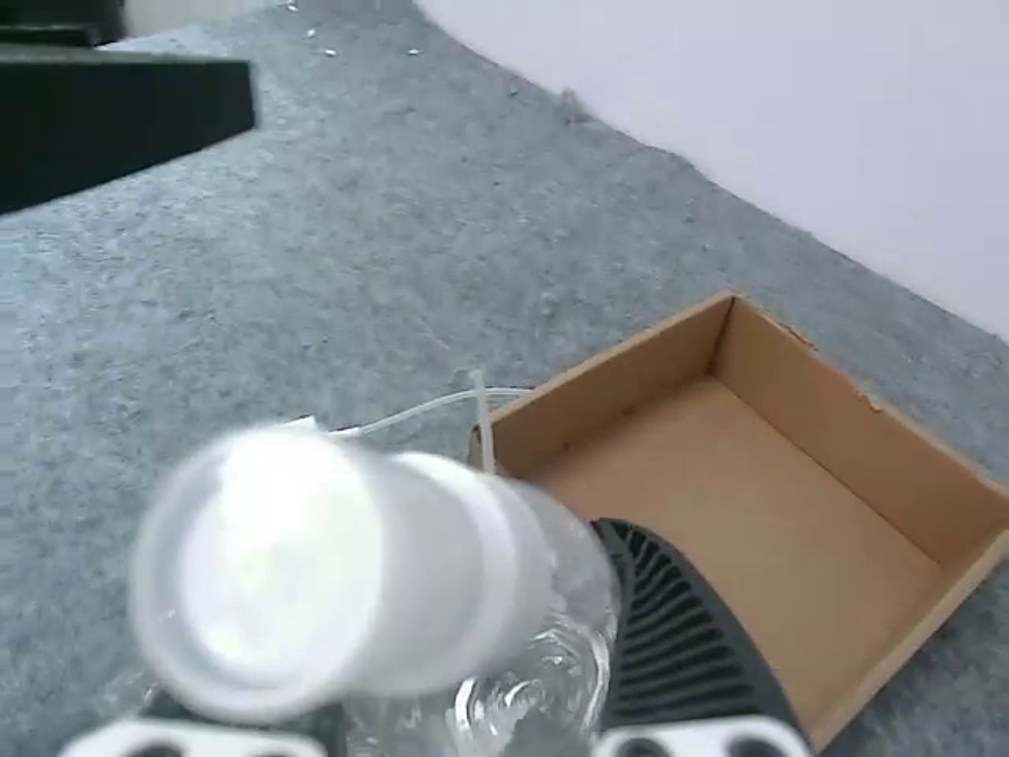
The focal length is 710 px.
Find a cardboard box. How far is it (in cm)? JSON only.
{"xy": [623, 396], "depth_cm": 33.9}
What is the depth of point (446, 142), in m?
0.507
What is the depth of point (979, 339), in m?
0.423
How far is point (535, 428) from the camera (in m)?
0.307
